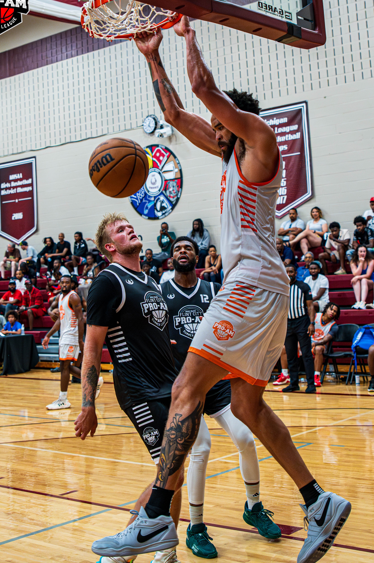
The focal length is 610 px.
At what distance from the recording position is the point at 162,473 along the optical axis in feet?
7.97

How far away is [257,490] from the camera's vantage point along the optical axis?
3566 mm

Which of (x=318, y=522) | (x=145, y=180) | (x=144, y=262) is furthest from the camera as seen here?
(x=144, y=262)

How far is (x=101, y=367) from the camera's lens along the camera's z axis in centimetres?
1325

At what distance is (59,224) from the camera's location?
17810mm

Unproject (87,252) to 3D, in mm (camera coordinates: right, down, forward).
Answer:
(-2657, -764, 16356)

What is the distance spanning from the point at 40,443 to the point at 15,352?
688 cm

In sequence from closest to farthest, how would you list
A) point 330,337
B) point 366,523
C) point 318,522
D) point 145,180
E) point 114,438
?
point 318,522, point 366,523, point 145,180, point 114,438, point 330,337

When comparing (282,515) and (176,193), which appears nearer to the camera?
(282,515)

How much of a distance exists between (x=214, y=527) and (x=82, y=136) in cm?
1519

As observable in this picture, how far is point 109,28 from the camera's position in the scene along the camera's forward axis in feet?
11.8

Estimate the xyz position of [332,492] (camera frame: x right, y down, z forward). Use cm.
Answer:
(89, 129, 377)

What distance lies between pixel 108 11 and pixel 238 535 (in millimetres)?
3159

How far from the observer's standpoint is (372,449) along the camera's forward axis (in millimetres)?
5523

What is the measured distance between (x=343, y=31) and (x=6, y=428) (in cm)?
1076

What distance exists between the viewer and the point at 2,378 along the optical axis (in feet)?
40.6

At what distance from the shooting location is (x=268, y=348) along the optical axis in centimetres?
278

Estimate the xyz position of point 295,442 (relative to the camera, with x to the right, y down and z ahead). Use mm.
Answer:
(1033, 1534, 5862)

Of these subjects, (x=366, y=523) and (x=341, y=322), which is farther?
(x=341, y=322)

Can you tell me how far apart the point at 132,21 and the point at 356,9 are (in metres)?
11.1

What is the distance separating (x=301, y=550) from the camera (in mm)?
2630

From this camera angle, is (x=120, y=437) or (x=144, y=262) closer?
(x=120, y=437)

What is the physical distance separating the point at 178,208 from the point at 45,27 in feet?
23.9
